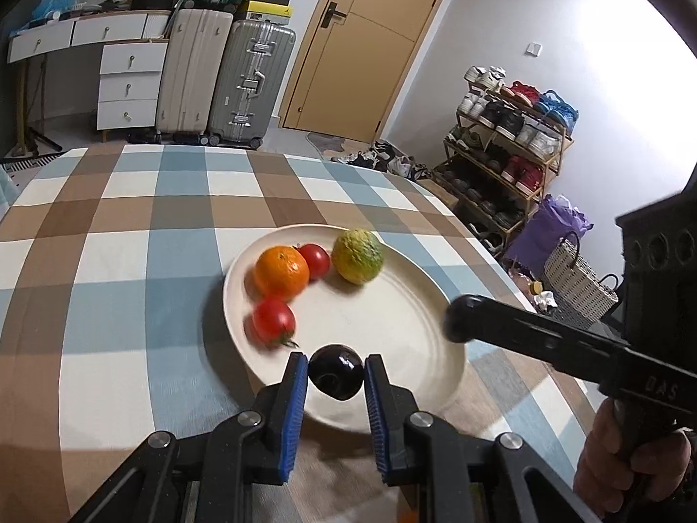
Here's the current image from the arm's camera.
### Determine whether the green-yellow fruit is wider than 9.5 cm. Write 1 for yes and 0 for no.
0

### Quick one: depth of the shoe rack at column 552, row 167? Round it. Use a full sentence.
Looking through the camera, the shoe rack at column 552, row 167 is about 118 cm away.

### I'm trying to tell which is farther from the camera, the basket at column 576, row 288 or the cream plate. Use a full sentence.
Of the basket at column 576, row 288 and the cream plate, the one with the larger depth is the basket.

